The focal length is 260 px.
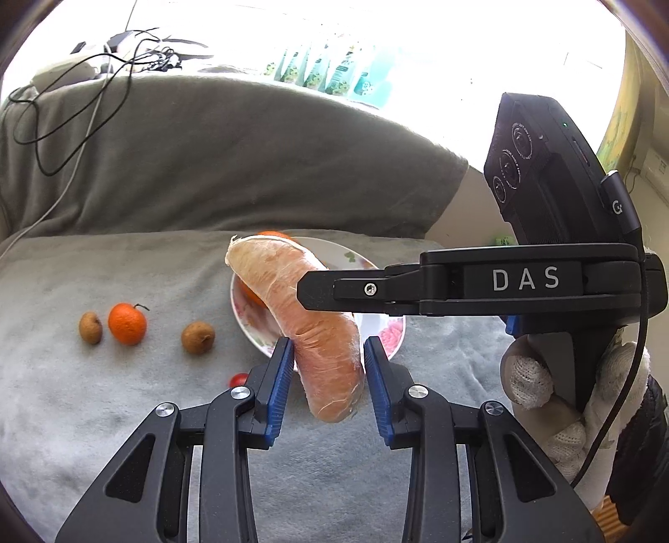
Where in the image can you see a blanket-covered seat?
[126,418]

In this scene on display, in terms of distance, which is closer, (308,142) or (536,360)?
(536,360)

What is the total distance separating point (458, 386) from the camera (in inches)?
9.77

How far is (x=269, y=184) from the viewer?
1.075 ft

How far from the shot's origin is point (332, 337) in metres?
0.114

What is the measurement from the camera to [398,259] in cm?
40.4

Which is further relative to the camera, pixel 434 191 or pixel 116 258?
pixel 434 191

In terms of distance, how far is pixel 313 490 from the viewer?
0.453 feet

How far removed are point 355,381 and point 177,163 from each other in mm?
308

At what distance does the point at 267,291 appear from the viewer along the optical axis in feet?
0.423

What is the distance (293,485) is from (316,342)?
122mm

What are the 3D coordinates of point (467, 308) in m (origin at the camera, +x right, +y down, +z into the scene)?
(0.039, 0.008, 0.064)

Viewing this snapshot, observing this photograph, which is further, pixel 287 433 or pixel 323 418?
pixel 287 433

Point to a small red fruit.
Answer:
(239, 380)

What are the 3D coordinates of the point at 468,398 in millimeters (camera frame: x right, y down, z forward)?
(159, 138, 240)

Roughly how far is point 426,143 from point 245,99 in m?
0.288

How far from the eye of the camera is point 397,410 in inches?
2.82

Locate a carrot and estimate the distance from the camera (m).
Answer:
(272, 267), 0.129 m

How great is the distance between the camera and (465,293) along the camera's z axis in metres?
0.067

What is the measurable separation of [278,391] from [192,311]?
17.4cm
